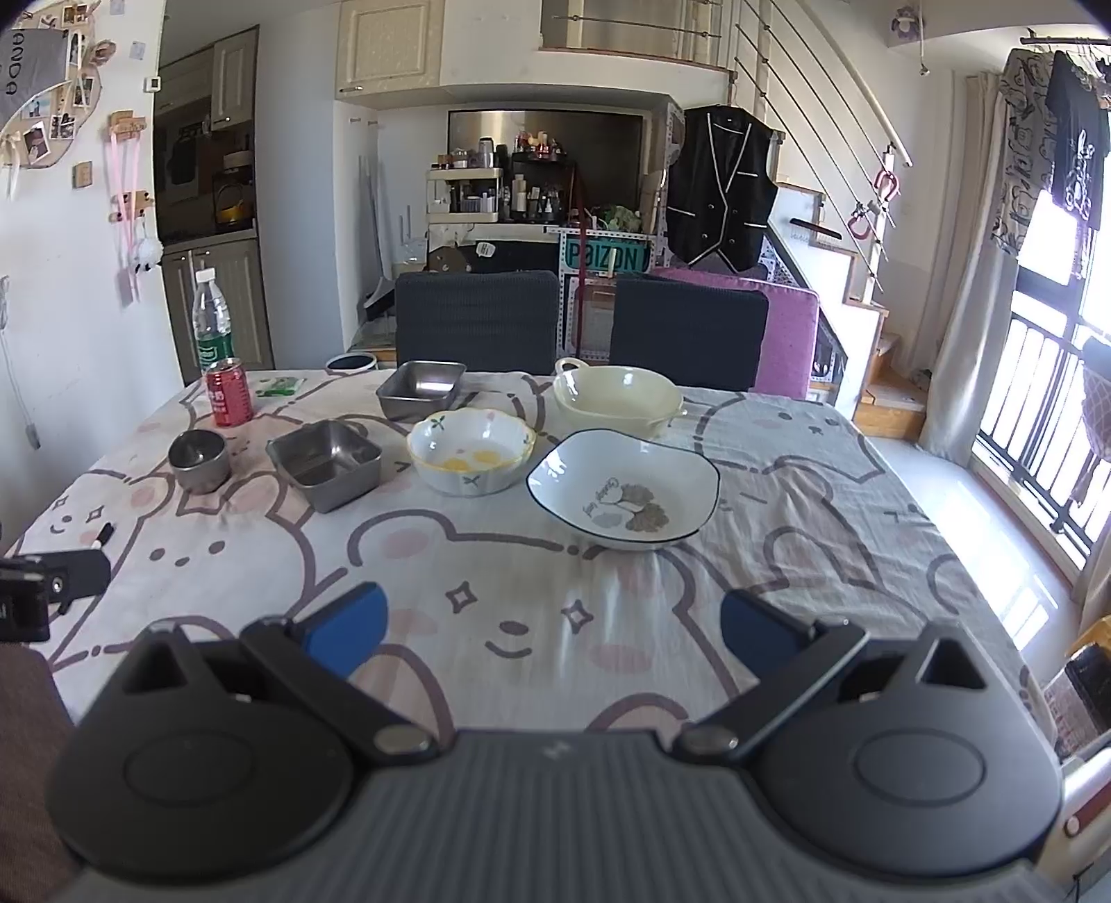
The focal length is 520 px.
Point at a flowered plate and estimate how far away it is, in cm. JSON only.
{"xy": [625, 499], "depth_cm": 56.4}
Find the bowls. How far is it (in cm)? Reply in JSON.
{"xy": [473, 452], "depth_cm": 62.6}
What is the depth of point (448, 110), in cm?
209.8
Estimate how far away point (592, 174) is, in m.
2.281
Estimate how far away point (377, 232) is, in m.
2.315
